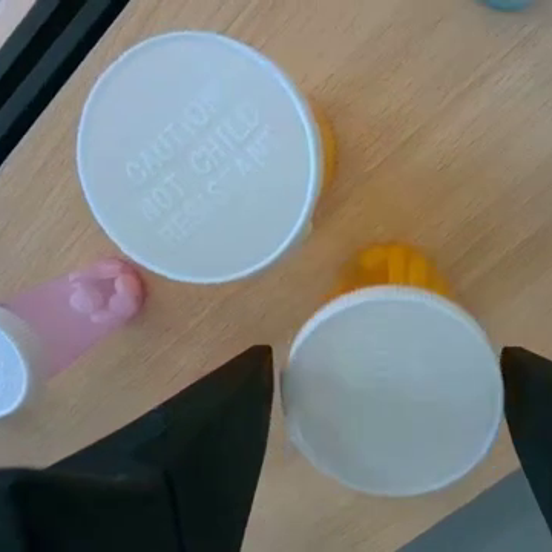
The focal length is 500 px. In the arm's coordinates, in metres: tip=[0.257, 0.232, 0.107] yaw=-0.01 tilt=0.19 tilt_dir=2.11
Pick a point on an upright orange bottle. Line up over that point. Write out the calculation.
Upright orange bottle: pixel (388, 385)
Going straight down, the gripper lands at: (389, 367)
Offset right in the picture ≈ 0.000 m
Offset up in the picture ≈ 0.001 m
Picture right, in the arm's axes = (cos(yaw), sin(yaw)) = (cos(-0.01), sin(-0.01)) = (1.000, -0.010)
Picture up, in the arm's axes = (-sin(yaw), cos(yaw)) = (0.010, 1.000)
Move = offset right × picture right + offset up × picture up = 0.000 × (1.000, -0.010) + 0.001 × (0.010, 1.000) = (0.000, 0.001) m
Target = tip + move = (0.257, 0.232) + (0.000, 0.001) = (0.257, 0.233) m
Length of the move = √(0.000² + 0.001²) = 0.001 m
Lined up before the move (within 0.02 m)? 0.001 < 0.02, so yes
